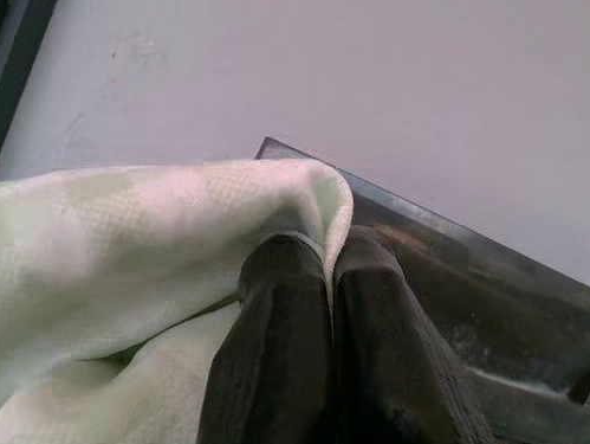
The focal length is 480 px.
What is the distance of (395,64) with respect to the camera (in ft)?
1.90

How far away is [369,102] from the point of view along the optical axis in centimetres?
59.0

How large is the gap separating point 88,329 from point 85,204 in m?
0.03

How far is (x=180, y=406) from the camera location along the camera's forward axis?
0.08 meters

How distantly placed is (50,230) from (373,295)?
0.05m

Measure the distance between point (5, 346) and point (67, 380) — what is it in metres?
0.01

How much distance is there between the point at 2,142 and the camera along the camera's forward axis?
0.64 meters

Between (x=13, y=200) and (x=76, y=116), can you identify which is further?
(x=76, y=116)

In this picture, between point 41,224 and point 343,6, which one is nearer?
point 41,224

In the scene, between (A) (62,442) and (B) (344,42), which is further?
(B) (344,42)

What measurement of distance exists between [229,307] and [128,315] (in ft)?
0.07

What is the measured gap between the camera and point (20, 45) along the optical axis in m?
0.59

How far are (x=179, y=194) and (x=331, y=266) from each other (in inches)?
1.13

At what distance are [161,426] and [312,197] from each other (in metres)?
0.05

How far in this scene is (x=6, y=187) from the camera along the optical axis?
0.09m

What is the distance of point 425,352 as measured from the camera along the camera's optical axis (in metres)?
0.06

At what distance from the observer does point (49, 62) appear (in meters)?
0.60

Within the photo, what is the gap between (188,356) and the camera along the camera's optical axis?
8.9cm

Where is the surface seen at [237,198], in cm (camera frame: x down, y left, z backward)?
(-0.4, 1.0, -8.3)

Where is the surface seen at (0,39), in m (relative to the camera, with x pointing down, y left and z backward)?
(-0.225, 0.363, -0.573)

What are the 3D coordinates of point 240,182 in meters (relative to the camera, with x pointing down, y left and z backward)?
(-0.007, 0.010, -0.084)
